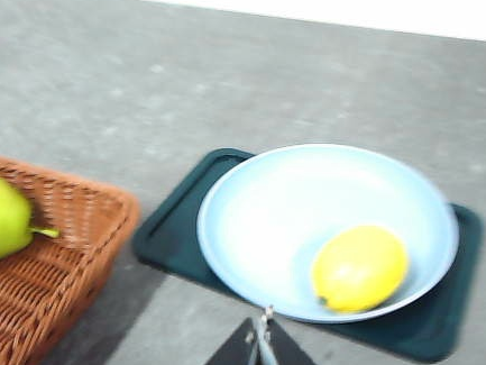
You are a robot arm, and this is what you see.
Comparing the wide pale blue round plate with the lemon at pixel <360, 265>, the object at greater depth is the wide pale blue round plate.
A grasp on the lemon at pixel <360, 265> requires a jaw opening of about 6.9 centimeters.
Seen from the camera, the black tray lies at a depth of 35.0 centimeters.
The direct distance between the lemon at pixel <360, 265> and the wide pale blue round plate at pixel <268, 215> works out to 12.2 centimeters.
